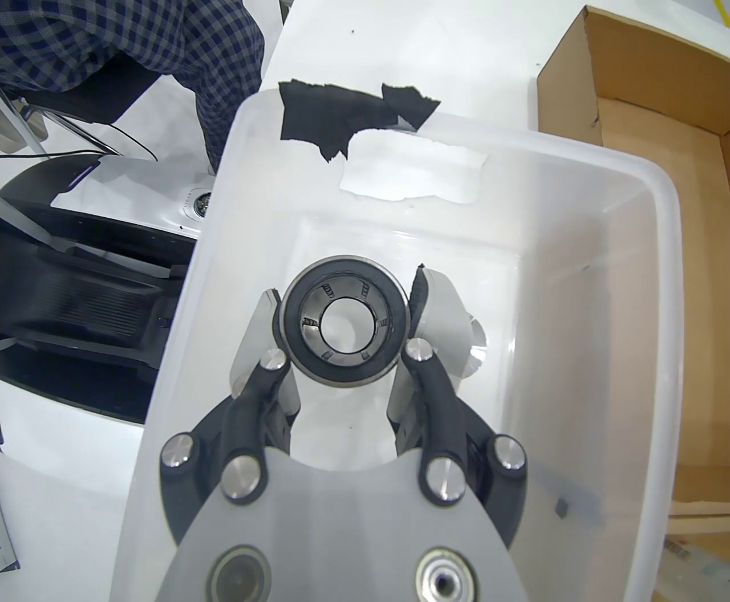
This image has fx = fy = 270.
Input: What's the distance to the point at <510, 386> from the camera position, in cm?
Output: Approx. 18.2 cm
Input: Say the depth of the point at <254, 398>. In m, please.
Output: Approx. 0.076 m
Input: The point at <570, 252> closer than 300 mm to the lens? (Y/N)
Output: Y
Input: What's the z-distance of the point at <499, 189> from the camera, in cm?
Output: Approx. 14.1 cm
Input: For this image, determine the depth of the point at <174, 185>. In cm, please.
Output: Approx. 45.8 cm
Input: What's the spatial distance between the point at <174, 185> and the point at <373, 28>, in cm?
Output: Approx. 39.6 cm
